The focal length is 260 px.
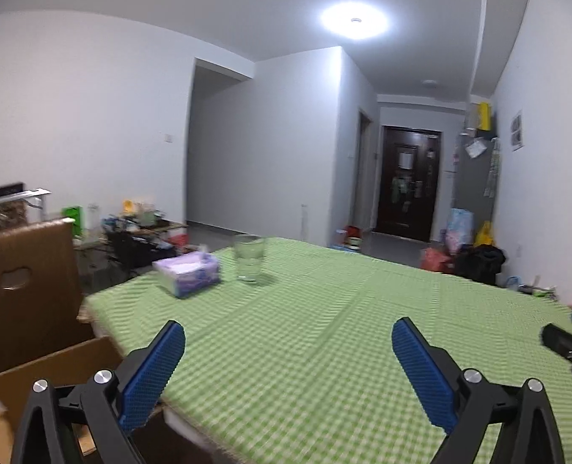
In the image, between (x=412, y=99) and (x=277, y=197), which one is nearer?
(x=277, y=197)

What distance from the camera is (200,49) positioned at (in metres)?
2.578

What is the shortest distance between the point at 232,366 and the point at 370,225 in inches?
196.47

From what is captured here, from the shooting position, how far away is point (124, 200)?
2268 millimetres

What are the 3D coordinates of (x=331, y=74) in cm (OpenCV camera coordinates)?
(56.2, -199.3, 281.3)

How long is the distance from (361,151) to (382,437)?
13.676 ft

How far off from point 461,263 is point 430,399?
7.428 feet

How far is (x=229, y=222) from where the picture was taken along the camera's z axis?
156.51 inches

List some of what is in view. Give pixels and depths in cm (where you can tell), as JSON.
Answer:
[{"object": "clear glass", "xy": [248, 258]}, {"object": "cardboard box", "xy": [49, 358]}, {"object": "purple tissue pack", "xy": [186, 272], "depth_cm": 53.7}]

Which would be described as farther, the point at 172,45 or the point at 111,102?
the point at 172,45

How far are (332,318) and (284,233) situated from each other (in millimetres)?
3002

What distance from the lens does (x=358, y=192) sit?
404.8 cm

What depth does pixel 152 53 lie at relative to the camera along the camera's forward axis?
2.069 metres

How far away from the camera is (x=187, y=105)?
8.805 ft

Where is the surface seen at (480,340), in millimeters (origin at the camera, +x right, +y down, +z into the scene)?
(402, 215, 390)

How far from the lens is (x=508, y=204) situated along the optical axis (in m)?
1.885

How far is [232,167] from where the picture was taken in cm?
379.2

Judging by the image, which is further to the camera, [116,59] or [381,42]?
[381,42]
